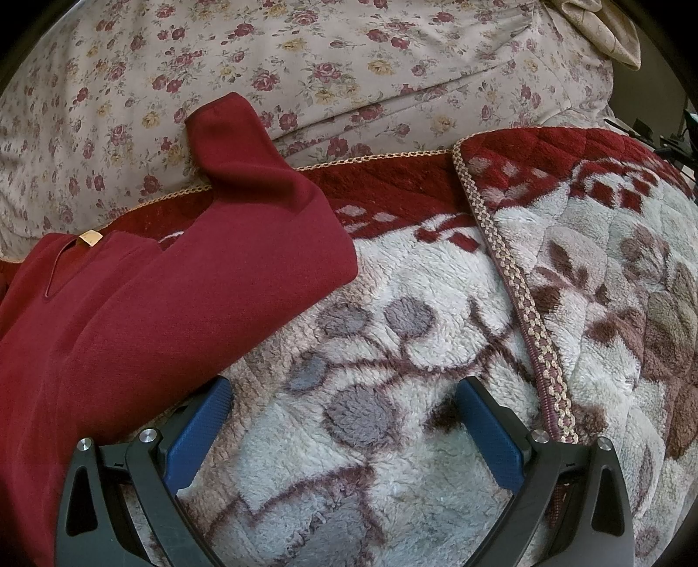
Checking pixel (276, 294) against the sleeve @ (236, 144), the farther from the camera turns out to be the sleeve @ (236, 144).
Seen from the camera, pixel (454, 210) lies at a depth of 21 cm.
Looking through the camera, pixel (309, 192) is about 20 cm away.
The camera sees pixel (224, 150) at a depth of 21 cm.
